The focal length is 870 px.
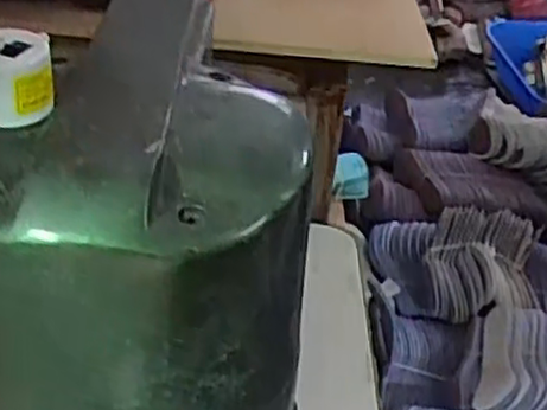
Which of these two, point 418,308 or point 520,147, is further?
point 520,147

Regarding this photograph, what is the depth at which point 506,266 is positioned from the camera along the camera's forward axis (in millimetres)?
1585

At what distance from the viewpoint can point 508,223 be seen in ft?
5.398

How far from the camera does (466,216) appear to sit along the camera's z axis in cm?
159.7

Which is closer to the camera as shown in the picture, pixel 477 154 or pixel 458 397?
pixel 458 397

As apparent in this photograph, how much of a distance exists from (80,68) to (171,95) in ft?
0.181

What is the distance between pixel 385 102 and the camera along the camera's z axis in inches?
85.99

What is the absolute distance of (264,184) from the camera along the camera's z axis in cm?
40.9

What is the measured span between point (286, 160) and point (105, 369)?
13.8cm

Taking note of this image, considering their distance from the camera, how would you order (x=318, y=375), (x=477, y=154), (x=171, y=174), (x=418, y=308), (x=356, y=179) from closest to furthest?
(x=171, y=174), (x=318, y=375), (x=356, y=179), (x=418, y=308), (x=477, y=154)

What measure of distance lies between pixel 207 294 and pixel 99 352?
55mm

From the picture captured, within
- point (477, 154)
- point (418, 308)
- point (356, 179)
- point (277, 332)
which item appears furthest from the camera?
point (477, 154)

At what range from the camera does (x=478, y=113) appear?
2.134m

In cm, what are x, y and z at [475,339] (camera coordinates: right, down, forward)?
(35.7, 23.8, 153.1)

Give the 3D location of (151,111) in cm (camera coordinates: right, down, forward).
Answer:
(-5.9, -4.5, 41.7)

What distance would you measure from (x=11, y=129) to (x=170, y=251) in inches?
4.01

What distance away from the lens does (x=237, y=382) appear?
1.413 ft

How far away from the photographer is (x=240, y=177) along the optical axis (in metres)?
0.402

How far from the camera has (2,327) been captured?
393 mm

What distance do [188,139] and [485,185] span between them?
1656 mm

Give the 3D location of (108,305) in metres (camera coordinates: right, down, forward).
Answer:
(-0.072, 0.044, 0.381)

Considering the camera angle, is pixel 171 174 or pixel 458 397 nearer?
pixel 171 174
